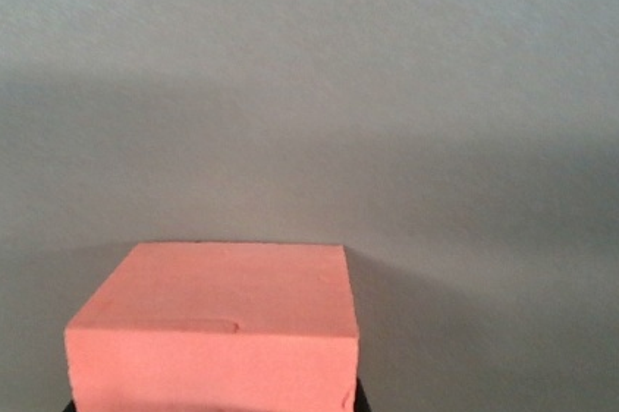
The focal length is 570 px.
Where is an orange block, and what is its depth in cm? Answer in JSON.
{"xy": [211, 352], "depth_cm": 11.6}
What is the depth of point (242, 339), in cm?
11.4
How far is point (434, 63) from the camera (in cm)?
15.1
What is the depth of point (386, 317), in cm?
17.1
